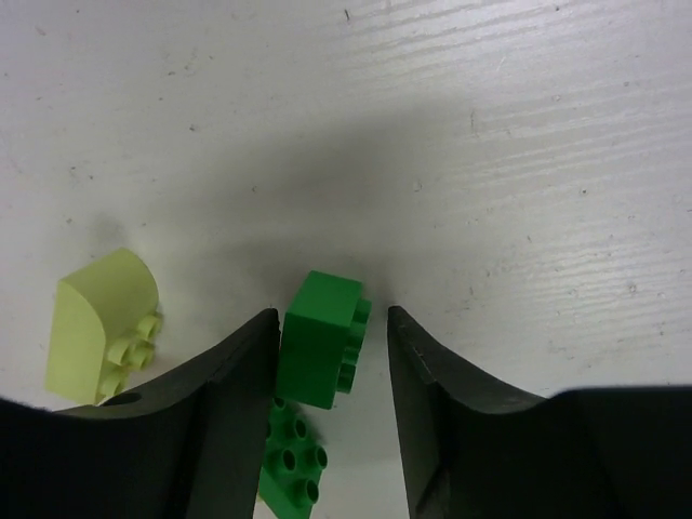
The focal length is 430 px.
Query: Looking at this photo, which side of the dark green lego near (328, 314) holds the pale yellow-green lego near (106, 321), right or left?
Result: Left
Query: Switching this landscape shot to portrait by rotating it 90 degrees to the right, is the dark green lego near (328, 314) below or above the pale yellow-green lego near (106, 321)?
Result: Below
